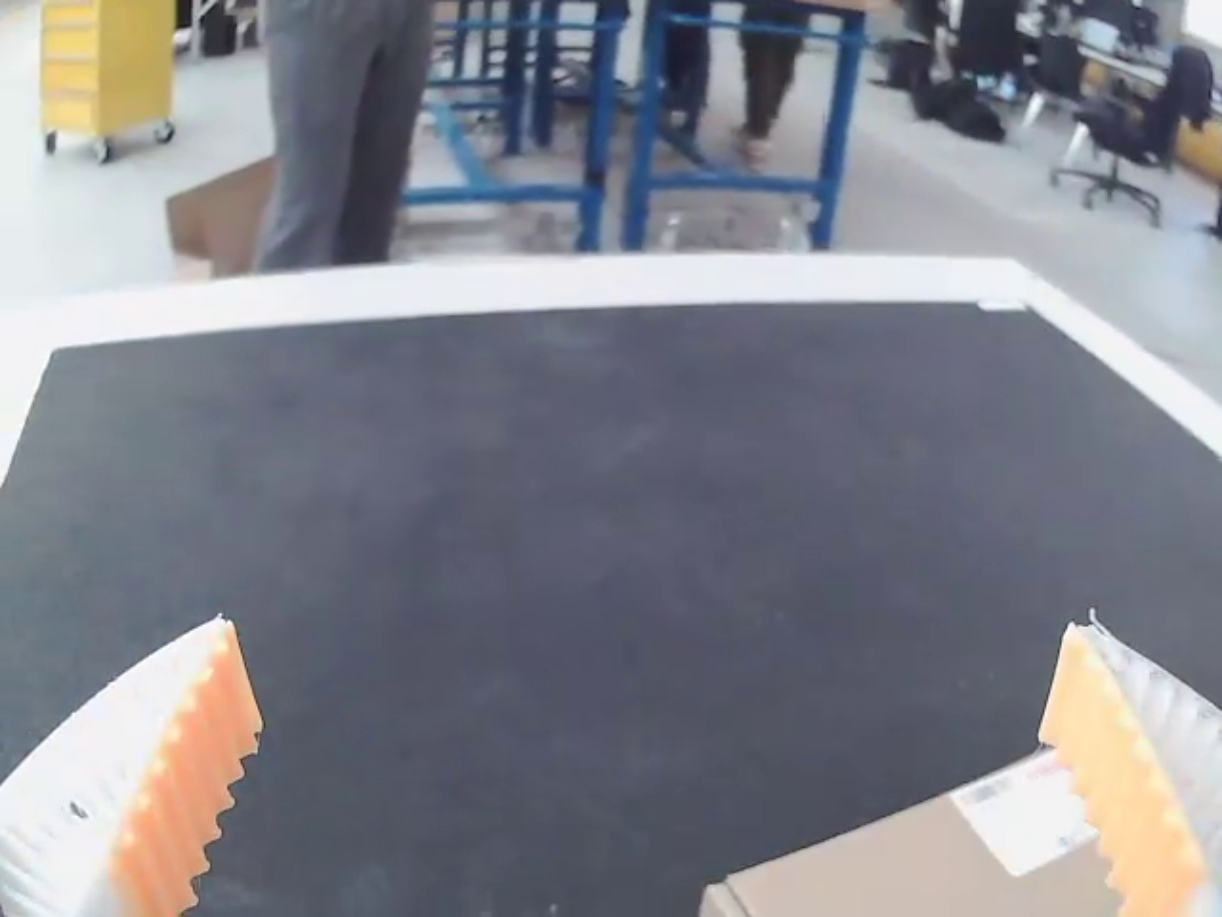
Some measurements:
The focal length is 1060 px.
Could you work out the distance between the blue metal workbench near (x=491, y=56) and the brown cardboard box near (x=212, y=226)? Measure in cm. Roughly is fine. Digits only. 239
